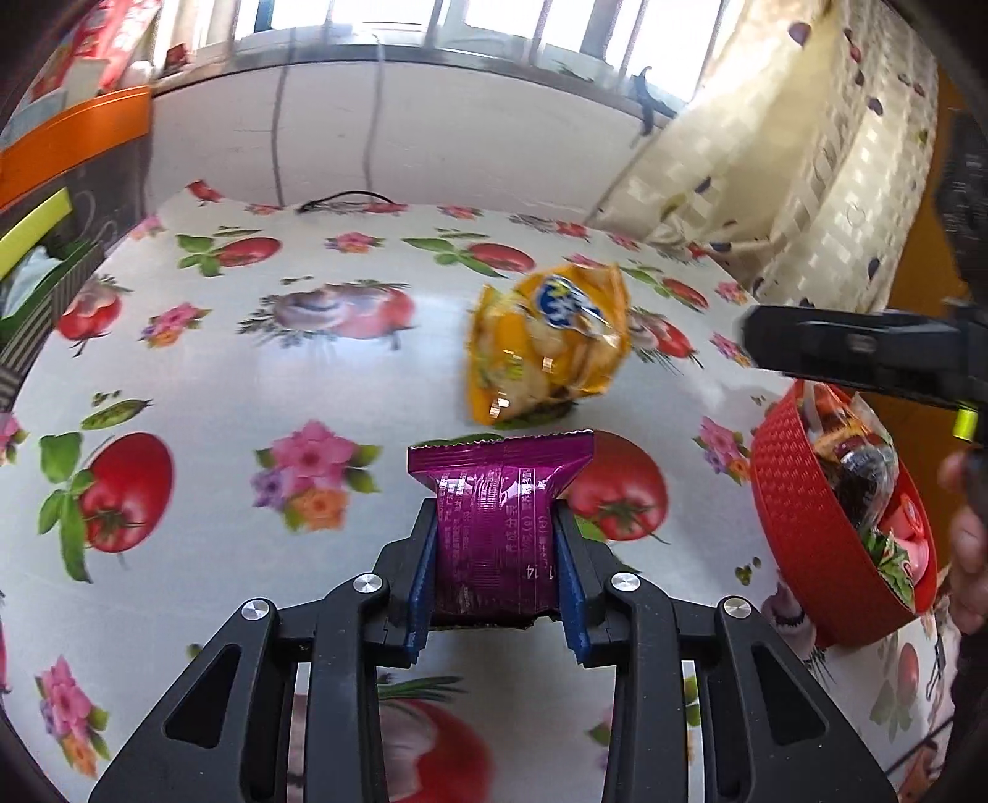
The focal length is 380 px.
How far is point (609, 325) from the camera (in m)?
0.181
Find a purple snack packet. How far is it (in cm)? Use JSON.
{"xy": [495, 489], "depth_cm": 10.9}
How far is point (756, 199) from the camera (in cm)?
45.0
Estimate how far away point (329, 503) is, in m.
0.142
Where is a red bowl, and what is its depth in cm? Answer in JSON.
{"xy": [787, 495], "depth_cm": 16.4}
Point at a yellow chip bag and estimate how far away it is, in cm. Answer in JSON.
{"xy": [550, 341], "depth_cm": 17.9}
